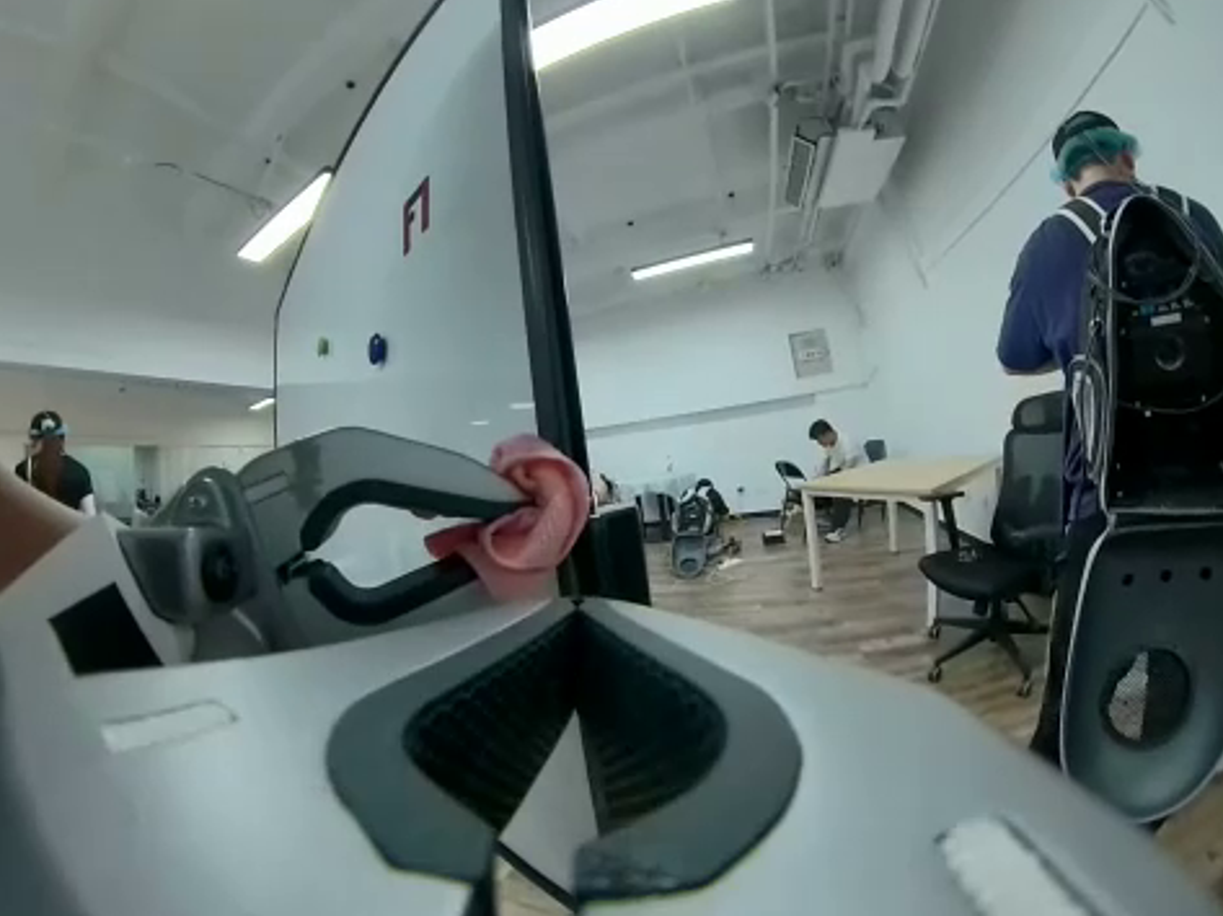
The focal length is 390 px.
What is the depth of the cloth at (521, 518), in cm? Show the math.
Actual size ≈ 5.7 cm
Opposite edges: (478, 576), (568, 456)
Size in pixels = √((568 - 478)² + (576 - 456)²) = 150 px
Distance = focal length · actual size / size in pixels = 390 · 5.7 / 150 = 14.8 cm
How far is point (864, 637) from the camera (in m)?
1.614
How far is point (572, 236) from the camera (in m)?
3.978
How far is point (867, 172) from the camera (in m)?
2.253
